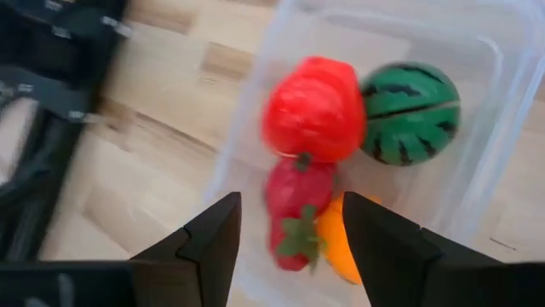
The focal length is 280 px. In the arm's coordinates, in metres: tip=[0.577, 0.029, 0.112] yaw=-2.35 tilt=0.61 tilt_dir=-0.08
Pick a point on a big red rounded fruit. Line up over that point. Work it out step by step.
Big red rounded fruit: at (315, 107)
Where the gripper would land: (334, 195)
Error right in the image ~ 0.001 m
Error up in the image ~ 0.045 m
Image right, in the arm's axes = (cos(yaw), sin(yaw)) = (cos(-2.35), sin(-2.35)) = (-0.703, -0.711)
Image up, in the arm's axes = (-sin(yaw), cos(yaw)) = (0.711, -0.703)
Move = error right * image right + error up * image up = 0.001 * (-0.703, -0.711) + 0.045 * (0.711, -0.703) = (0.031, -0.032) m
New position = tip + move = (0.577, 0.029) + (0.031, -0.032) = (0.608, -0.003) m
Distance to move = sqrt(0.031**2 + (-0.032)**2) = 0.045 m
Lined up before moving (within 0.02 m)? 0.045 >= 0.02, so no
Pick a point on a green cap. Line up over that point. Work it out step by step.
Green cap: at (298, 234)
Where the gripper would land: (334, 195)
Error right in the image ~ -0.015 m
Error up in the image ~ -0.022 m
Image right, in the arm's axes = (cos(yaw), sin(yaw)) = (cos(-2.35), sin(-2.35)) = (-0.703, -0.711)
Image up, in the arm's axes = (-sin(yaw), cos(yaw)) = (0.711, -0.703)
Move = error right * image right + error up * image up = -0.015 * (-0.703, -0.711) + (-0.022) * (0.711, -0.703) = (-0.005, 0.026) m
New position = tip + move = (0.577, 0.029) + (-0.005, 0.026) = (0.572, 0.055) m
Distance to move = sqrt((-0.005)**2 + 0.026**2) = 0.026 m
Lined up before moving (within 0.02 m)? 0.026 >= 0.02, so no
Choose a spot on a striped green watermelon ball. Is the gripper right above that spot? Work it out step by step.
Striped green watermelon ball: at (411, 111)
Where the gripper would land: (334, 195)
Error right in the image ~ 0.046 m
Error up in the image ~ 0.045 m
Image right, in the arm's axes = (cos(yaw), sin(yaw)) = (cos(-2.35), sin(-2.35)) = (-0.703, -0.711)
Image up, in the arm's axes = (-sin(yaw), cos(yaw)) = (0.711, -0.703)
Move = error right * image right + error up * image up = 0.046 * (-0.703, -0.711) + 0.045 * (0.711, -0.703) = (0.000, -0.064) m
New position = tip + move = (0.577, 0.029) + (0.000, -0.064) = (0.577, -0.035) m
Distance to move = sqrt(0.000**2 + (-0.064)**2) = 0.064 m
Lined up (within 0.02 m)? 0.064 >= 0.02, so no
